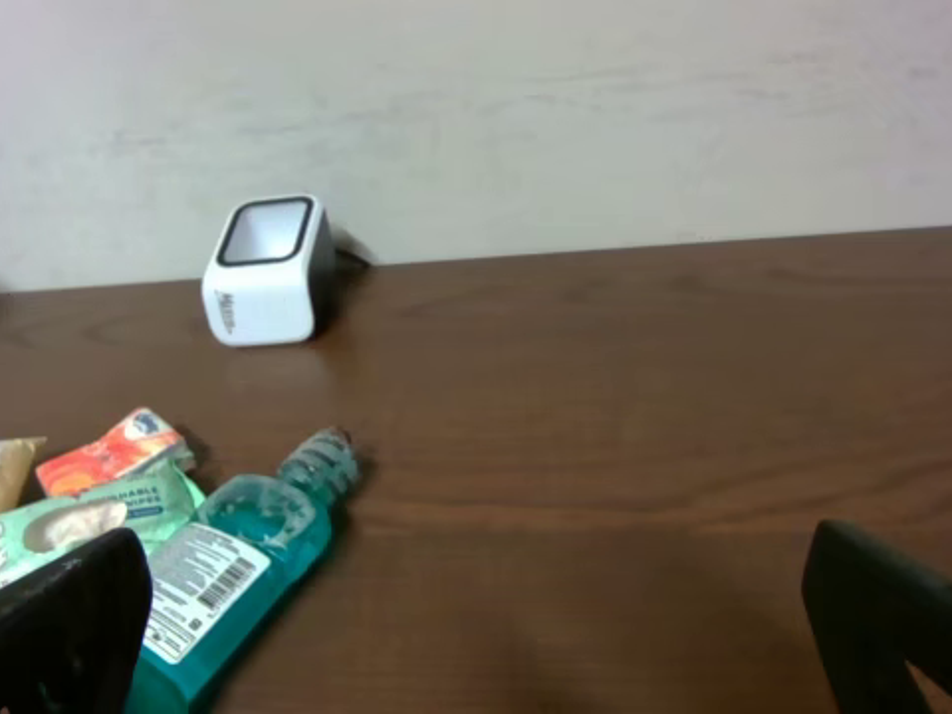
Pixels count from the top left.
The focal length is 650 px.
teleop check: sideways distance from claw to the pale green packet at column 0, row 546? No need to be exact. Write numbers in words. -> left: twenty-two centimetres
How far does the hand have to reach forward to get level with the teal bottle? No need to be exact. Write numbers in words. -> fourteen centimetres
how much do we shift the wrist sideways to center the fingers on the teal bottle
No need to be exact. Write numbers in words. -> left: ten centimetres
